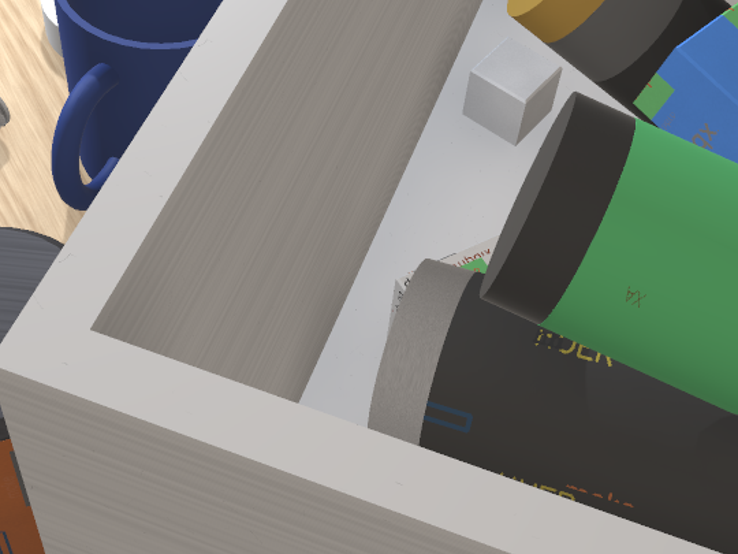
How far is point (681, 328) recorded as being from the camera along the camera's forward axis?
28.5 centimetres

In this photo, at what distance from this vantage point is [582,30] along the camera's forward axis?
423mm

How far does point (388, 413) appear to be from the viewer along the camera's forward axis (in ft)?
1.156

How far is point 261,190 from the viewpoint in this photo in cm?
32.5

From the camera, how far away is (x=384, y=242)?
527 mm

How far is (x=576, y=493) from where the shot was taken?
34.6 cm

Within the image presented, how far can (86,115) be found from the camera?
460 mm

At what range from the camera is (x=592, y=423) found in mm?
338

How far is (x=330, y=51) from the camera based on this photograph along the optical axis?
0.347m
